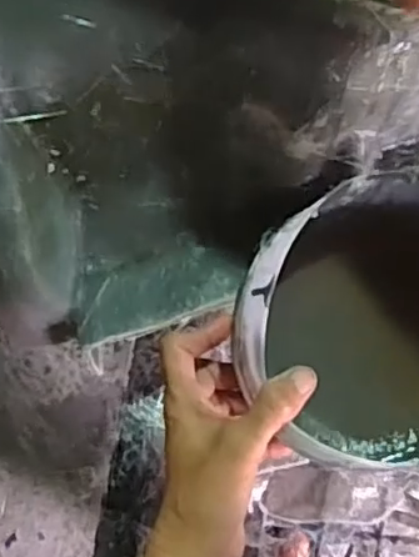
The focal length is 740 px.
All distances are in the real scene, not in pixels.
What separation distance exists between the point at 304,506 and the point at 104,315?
0.833 ft

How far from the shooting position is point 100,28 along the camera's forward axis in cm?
45.9

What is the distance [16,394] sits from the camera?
1394 mm

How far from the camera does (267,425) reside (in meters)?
0.377

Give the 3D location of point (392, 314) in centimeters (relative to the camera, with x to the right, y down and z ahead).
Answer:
(12.5, 2.4, 49.7)

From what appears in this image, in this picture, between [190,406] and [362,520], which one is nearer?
[190,406]

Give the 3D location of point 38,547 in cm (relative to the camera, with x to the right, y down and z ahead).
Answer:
(-31.1, 49.3, 137.3)

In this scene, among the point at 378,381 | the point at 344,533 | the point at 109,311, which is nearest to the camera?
the point at 378,381

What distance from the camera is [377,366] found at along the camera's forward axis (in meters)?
0.500

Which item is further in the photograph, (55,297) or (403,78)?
(55,297)

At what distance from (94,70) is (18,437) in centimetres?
105.0

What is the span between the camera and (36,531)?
1.377m

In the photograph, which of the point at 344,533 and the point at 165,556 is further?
the point at 344,533

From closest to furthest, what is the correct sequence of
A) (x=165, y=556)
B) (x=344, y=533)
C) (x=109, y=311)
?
1. (x=165, y=556)
2. (x=109, y=311)
3. (x=344, y=533)

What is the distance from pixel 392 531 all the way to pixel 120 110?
17.09 inches

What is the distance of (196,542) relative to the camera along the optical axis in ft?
1.234

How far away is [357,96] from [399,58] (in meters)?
0.036

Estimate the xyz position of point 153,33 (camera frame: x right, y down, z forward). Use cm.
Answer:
(-3.4, -15.2, 46.2)

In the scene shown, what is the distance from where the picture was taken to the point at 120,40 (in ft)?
1.525

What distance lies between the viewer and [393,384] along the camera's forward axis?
1.625ft

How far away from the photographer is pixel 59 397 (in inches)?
55.11

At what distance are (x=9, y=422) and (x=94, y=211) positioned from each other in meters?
0.915

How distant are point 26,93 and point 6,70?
1.7 centimetres
